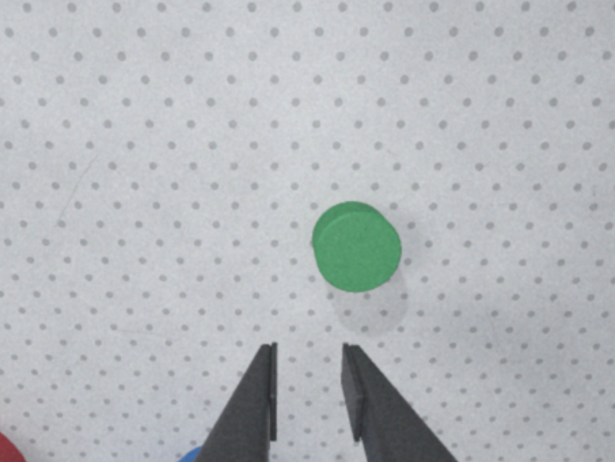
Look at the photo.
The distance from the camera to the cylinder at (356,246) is 16.5 cm.
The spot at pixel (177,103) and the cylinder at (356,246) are 9.8 cm apart.
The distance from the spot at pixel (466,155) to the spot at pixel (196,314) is 14.8 cm.
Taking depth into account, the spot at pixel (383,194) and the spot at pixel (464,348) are 9.3 cm apart.
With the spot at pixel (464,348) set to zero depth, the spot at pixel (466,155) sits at -3.0 cm.
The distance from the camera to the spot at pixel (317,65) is 16.3 cm.
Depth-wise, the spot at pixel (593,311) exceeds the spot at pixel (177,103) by 4.4 cm.
